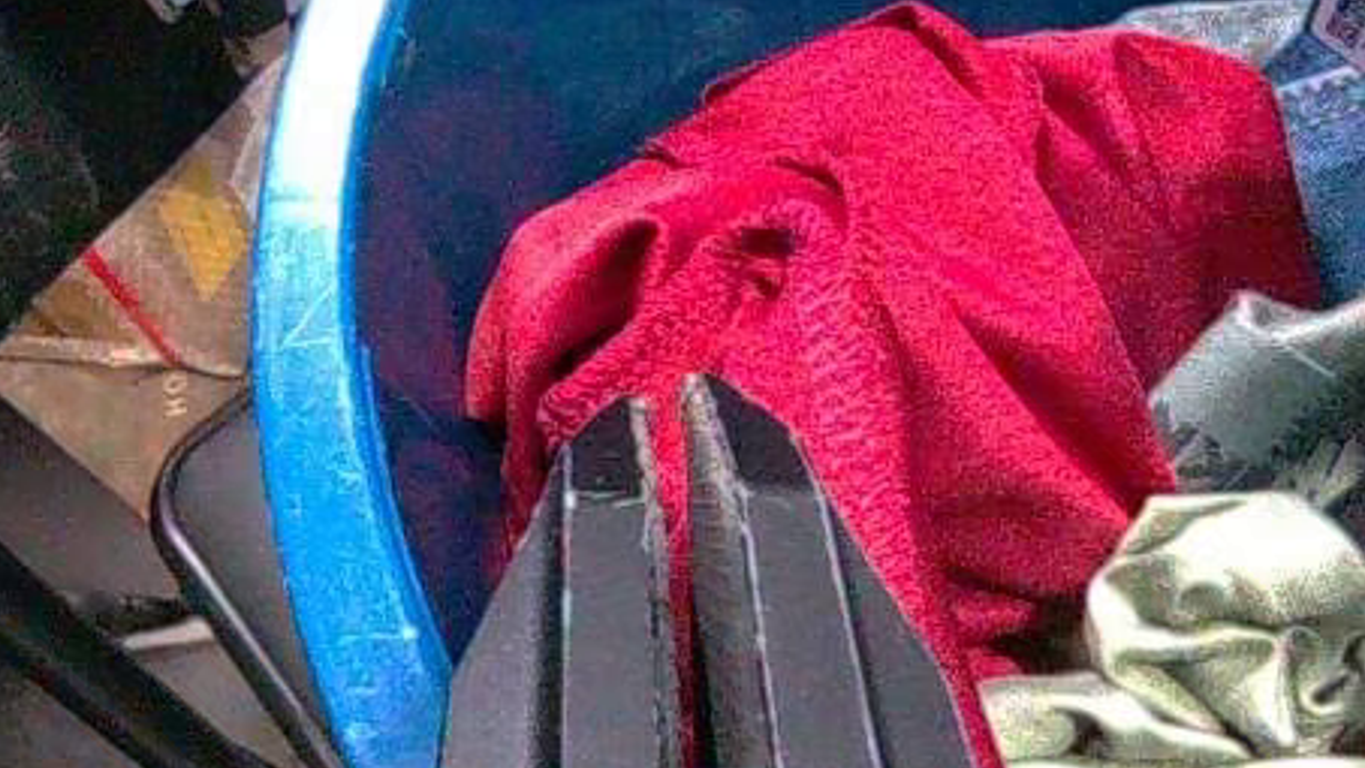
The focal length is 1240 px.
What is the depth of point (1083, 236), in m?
0.21
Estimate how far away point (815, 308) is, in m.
0.14
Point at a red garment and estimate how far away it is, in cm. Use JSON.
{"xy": [944, 245], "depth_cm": 16.3}
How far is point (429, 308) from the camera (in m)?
0.18
